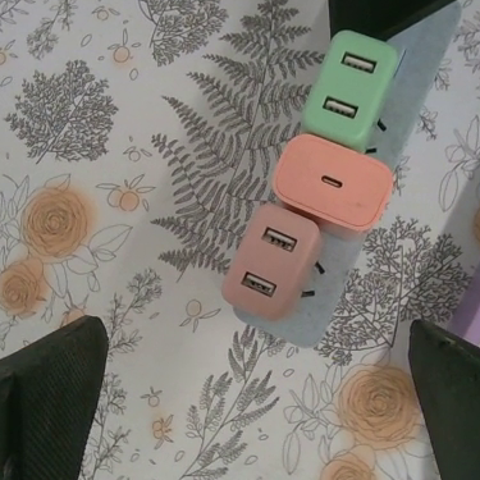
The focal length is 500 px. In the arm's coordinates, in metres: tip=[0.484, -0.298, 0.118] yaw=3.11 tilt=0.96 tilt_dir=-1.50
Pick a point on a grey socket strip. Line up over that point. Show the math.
Grey socket strip: pixel (292, 329)
Spot straight below the gripper: (270, 324)
Error right in the picture ≈ 0.004 m
Error up in the picture ≈ -0.004 m
Picture right, in the arm's axes = (cos(yaw), sin(yaw)) = (cos(3.11), sin(3.11)) = (-1.000, 0.032)
Picture up, in the arm's axes = (-sin(yaw), cos(yaw)) = (-0.032, -1.000)
Move = error right · picture right + error up · picture up = 0.004 · (-1.000, 0.032) + (-0.004) · (-0.032, -1.000) = (-0.004, 0.004) m
New position = tip + move = (0.484, -0.298) + (-0.004, 0.004) = (0.480, -0.294) m
Distance to move = √((-0.004)² + 0.004²) = 0.006 m
Lined up before the move (within 0.02 m)? 0.006 < 0.02, so yes
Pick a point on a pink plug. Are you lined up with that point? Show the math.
Pink plug: pixel (273, 259)
Spot straight below the gripper: (270, 324)
Error right in the picture ≈ 0.001 m
Error up in the picture ≈ 0.024 m
Picture right, in the arm's axes = (cos(yaw), sin(yaw)) = (cos(3.11), sin(3.11)) = (-1.000, 0.032)
Picture up, in the arm's axes = (-sin(yaw), cos(yaw)) = (-0.032, -1.000)
Move = error right · picture right + error up · picture up = 0.001 · (-1.000, 0.032) + 0.024 · (-0.032, -1.000) = (-0.002, -0.024) m
New position = tip + move = (0.484, -0.298) + (-0.002, -0.024) = (0.482, -0.322) m
Distance to move = √((-0.002)² + (-0.024)²) = 0.024 m
Lined up (within 0.02 m)? 0.024 ≥ 0.02, so no
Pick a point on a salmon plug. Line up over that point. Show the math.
Salmon plug: pixel (333, 182)
Spot straight below the gripper: (270, 324)
Error right in the picture ≈ 0.023 m
Error up in the picture ≈ 0.053 m
Picture right, in the arm's axes = (cos(yaw), sin(yaw)) = (cos(3.11), sin(3.11)) = (-1.000, 0.032)
Picture up, in the arm's axes = (-sin(yaw), cos(yaw)) = (-0.032, -1.000)
Move = error right · picture right + error up · picture up = 0.023 · (-1.000, 0.032) + 0.053 · (-0.032, -1.000) = (-0.025, -0.052) m
New position = tip + move = (0.484, -0.298) + (-0.025, -0.052) = (0.459, -0.350) m
Distance to move = √((-0.025)² + (-0.052)²) = 0.058 m
Lined up before the move (within 0.02 m)? 0.058 ≥ 0.02, so no
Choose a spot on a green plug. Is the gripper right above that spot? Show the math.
Green plug: pixel (350, 91)
Spot straight below the gripper: (270, 324)
Error right in the picture ≈ 0.029 m
Error up in the picture ≈ 0.085 m
Picture right, in the arm's axes = (cos(yaw), sin(yaw)) = (cos(3.11), sin(3.11)) = (-1.000, 0.032)
Picture up, in the arm's axes = (-sin(yaw), cos(yaw)) = (-0.032, -1.000)
Move = error right · picture right + error up · picture up = 0.029 · (-1.000, 0.032) + 0.085 · (-0.032, -1.000) = (-0.032, -0.084) m
New position = tip + move = (0.484, -0.298) + (-0.032, -0.084) = (0.452, -0.382) m
Distance to move = √((-0.032)² + (-0.084)²) = 0.090 m
Lined up (within 0.02 m)? 0.090 ≥ 0.02, so no
